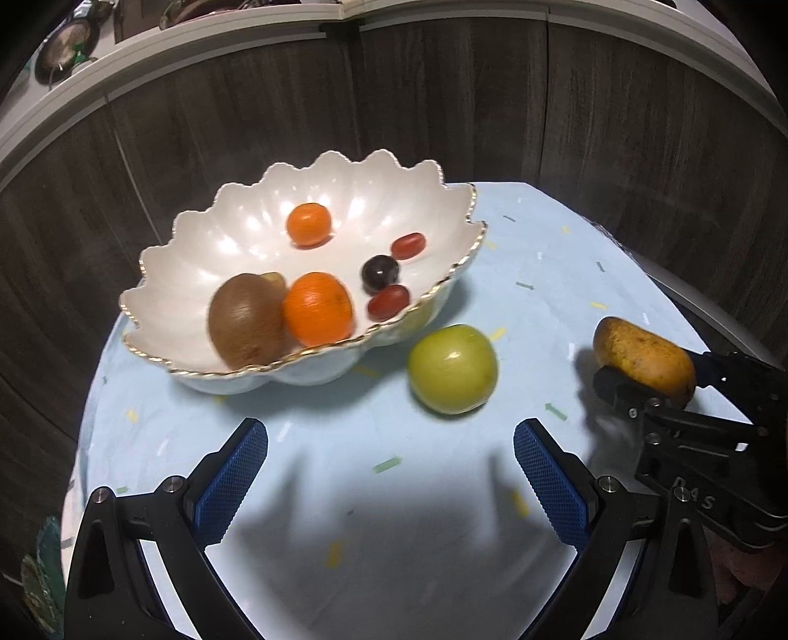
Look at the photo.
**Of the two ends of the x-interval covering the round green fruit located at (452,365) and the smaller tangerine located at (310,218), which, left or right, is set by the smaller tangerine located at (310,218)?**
Left

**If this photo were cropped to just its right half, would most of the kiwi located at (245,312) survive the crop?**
No

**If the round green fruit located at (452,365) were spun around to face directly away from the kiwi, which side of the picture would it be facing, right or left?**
Right

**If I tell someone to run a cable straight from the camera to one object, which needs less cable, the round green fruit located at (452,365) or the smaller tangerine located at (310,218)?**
The round green fruit

